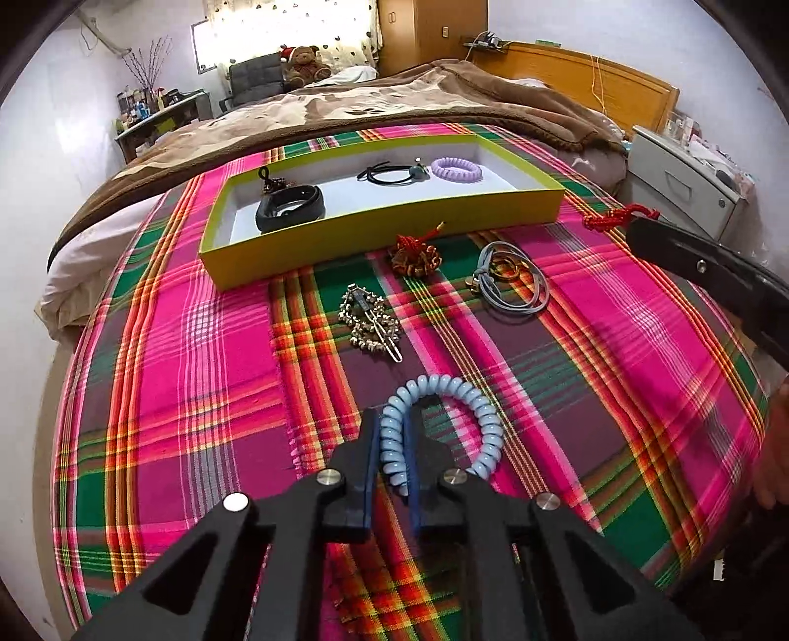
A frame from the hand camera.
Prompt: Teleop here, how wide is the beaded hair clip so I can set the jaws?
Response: around 37 millimetres

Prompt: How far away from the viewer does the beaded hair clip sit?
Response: around 158 millimetres

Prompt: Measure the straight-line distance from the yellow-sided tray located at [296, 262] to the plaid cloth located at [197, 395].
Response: around 102 millimetres

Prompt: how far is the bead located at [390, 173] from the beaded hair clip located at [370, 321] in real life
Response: around 197 millimetres

